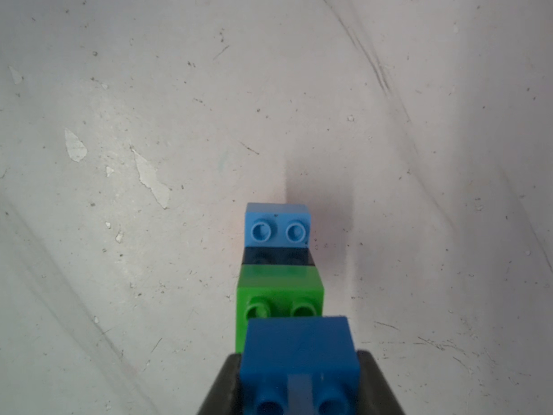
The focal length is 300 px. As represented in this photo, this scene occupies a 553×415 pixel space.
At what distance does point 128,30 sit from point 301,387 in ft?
0.635

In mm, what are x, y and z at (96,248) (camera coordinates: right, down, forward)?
(-114, 24, 203)

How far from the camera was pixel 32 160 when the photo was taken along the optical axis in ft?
0.626

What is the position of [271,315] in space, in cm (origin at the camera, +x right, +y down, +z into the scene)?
(-0.1, 3.5, 10.9)

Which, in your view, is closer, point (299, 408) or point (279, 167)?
point (299, 408)

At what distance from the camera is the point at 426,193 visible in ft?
0.668

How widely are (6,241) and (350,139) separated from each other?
0.224m

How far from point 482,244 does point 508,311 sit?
2.31 inches

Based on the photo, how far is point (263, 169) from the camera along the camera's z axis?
196 mm

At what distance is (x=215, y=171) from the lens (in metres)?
0.196

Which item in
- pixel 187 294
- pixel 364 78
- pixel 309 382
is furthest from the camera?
pixel 187 294

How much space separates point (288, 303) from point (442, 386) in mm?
207

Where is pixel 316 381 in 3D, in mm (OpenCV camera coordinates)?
(9, 36, 67)

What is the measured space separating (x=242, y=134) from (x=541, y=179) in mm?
213

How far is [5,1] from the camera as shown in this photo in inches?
6.80

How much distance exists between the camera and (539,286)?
0.730 ft

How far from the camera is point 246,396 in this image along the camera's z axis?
69 millimetres

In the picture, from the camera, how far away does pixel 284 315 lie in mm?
111

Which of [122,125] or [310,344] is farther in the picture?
[122,125]

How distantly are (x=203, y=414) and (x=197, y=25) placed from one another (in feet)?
0.597

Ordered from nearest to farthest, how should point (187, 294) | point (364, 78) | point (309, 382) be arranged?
1. point (309, 382)
2. point (364, 78)
3. point (187, 294)

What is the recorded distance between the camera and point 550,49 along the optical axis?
0.611 feet

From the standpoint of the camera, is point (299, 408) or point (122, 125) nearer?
point (299, 408)
